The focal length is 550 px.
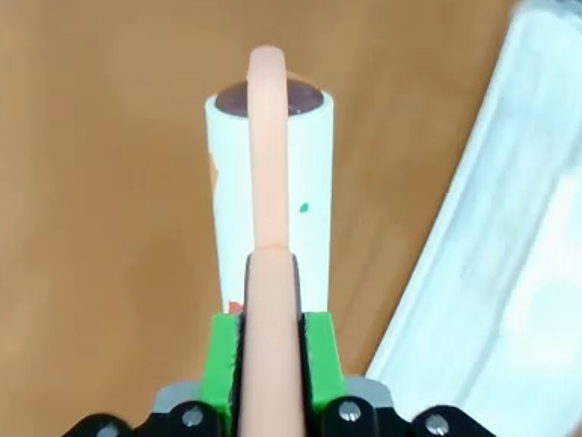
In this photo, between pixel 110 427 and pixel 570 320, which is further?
pixel 570 320

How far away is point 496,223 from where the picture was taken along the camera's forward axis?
0.48m

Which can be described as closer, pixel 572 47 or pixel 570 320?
pixel 572 47

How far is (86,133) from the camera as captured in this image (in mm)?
399

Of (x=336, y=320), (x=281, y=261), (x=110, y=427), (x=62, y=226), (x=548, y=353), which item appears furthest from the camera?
(x=548, y=353)

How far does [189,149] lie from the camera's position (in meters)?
0.42

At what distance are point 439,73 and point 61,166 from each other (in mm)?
320

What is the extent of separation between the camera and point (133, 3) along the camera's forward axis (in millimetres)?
379

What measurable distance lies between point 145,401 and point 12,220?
203 mm

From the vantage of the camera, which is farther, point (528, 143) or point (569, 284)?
point (569, 284)

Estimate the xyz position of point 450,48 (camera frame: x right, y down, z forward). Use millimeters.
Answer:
(136, -143, 438)

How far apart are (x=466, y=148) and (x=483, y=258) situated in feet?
0.35

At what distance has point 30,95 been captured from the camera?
0.38 m

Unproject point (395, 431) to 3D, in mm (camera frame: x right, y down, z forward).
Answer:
(21, 42, 102)

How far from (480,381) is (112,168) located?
420 mm

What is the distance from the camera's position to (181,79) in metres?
0.40

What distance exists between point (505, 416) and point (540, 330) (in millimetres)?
111

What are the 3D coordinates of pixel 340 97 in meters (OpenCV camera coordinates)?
(0.040, -0.097, 0.431)

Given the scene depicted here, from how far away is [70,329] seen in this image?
1.443ft

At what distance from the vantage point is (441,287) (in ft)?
1.62

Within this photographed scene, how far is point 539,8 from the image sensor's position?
0.43 m

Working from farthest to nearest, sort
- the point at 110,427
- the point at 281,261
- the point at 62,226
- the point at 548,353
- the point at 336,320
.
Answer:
the point at 548,353 → the point at 336,320 → the point at 62,226 → the point at 281,261 → the point at 110,427

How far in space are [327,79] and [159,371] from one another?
292mm
